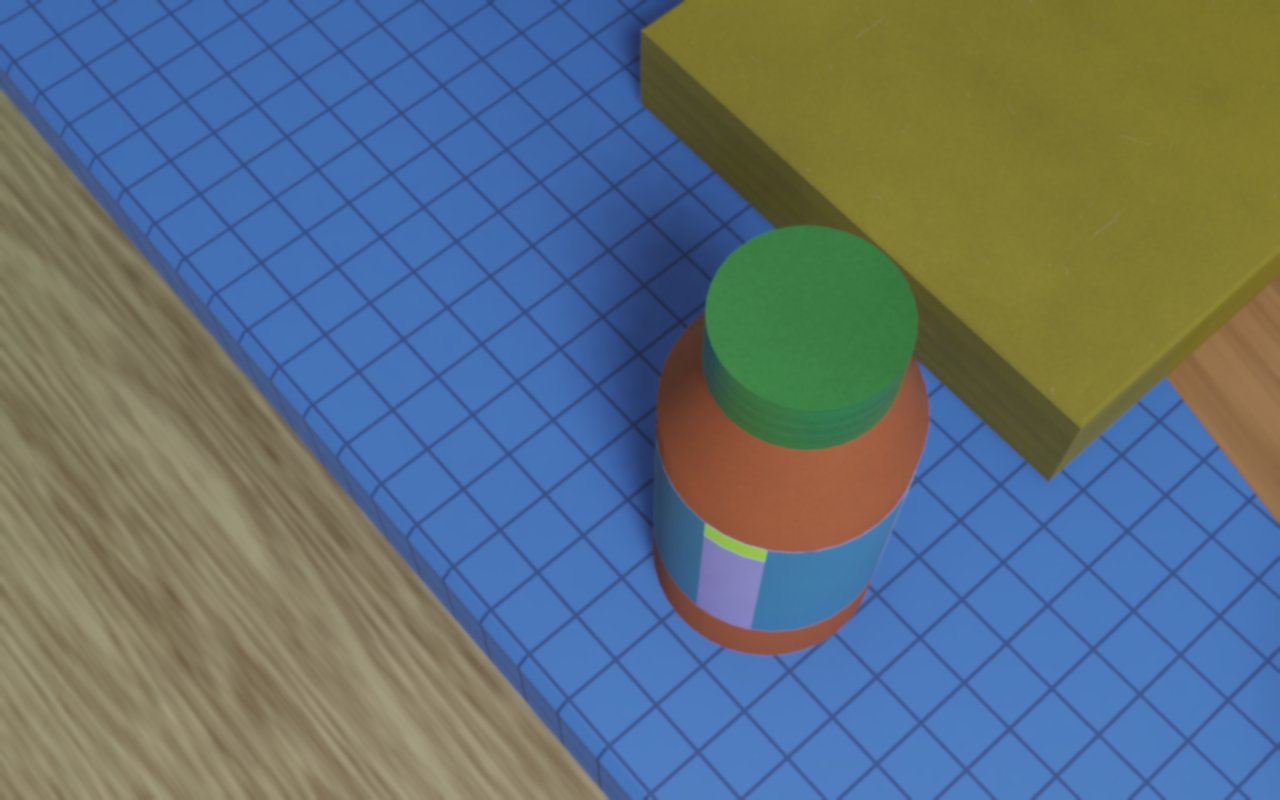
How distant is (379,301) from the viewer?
1.072 feet

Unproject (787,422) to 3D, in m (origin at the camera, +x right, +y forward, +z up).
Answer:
(0.021, 0.218, -0.003)

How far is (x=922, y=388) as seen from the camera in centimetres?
24.3

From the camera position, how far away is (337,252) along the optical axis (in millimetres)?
332

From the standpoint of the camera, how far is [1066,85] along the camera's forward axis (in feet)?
1.045

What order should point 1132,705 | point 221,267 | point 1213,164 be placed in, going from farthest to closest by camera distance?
point 221,267 > point 1213,164 > point 1132,705

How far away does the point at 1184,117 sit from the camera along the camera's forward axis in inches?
12.41

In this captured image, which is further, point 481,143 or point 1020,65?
point 481,143

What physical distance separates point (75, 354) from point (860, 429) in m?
1.109

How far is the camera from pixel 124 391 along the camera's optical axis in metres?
1.211

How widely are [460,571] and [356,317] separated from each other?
0.200 ft

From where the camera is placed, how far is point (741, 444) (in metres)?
0.229

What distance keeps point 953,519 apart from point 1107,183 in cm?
7.3

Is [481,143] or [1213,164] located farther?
[481,143]

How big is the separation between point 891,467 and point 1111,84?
4.98 inches

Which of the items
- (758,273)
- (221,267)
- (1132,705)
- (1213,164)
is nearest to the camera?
(758,273)

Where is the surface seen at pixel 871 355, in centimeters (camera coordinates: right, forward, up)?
(3.2, 21.7, 0.6)

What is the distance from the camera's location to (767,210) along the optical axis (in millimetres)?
331

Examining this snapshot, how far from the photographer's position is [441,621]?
1.129 metres

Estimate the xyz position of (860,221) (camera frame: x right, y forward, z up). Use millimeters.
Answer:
(43, 304, 35)

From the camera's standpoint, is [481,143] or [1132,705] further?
[481,143]

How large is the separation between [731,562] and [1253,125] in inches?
5.87

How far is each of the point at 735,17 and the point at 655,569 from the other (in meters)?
0.117
